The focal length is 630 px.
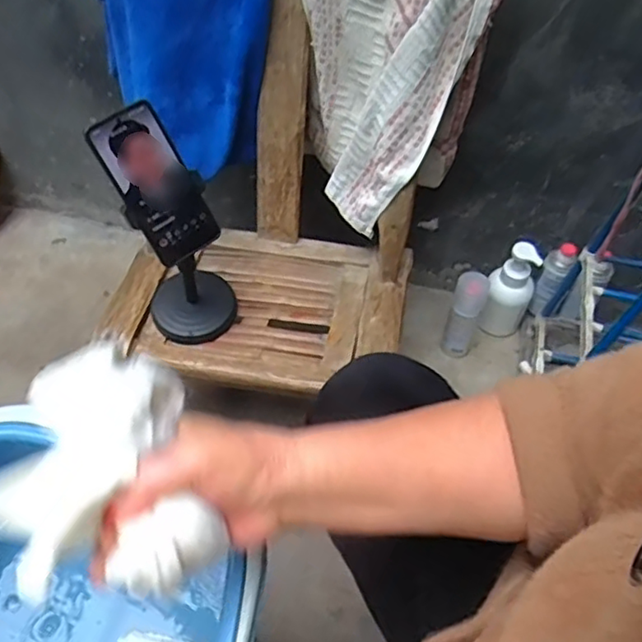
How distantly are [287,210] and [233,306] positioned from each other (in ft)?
0.54

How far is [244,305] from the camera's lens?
2.832 feet

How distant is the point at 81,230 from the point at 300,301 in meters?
0.68

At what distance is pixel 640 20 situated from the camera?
0.81m

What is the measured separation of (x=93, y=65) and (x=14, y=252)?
1.517 feet

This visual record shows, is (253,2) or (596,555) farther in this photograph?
(253,2)

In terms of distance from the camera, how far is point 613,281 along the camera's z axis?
1103 millimetres

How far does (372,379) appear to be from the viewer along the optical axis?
0.52 meters

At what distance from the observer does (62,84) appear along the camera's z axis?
3.461 ft

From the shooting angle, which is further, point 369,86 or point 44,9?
point 44,9

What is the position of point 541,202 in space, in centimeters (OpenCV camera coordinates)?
(35.8, -19.1, 101.9)

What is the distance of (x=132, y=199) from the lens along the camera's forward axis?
2.175 feet

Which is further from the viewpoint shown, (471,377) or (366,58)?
(471,377)

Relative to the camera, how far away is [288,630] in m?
0.84

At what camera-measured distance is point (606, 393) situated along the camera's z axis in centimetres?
34.7

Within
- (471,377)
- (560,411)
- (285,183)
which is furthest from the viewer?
(471,377)

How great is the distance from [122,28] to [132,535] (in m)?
0.69

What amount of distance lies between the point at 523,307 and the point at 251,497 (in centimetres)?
87.8

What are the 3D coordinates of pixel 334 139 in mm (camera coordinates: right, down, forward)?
(18, -243, 846)

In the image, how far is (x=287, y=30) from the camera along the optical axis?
0.77 metres

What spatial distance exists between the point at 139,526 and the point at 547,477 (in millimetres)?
226

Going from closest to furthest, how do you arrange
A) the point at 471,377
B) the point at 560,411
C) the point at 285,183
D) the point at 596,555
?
the point at 596,555
the point at 560,411
the point at 285,183
the point at 471,377

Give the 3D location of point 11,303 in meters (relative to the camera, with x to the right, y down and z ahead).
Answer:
(-0.599, -0.033, 1.207)
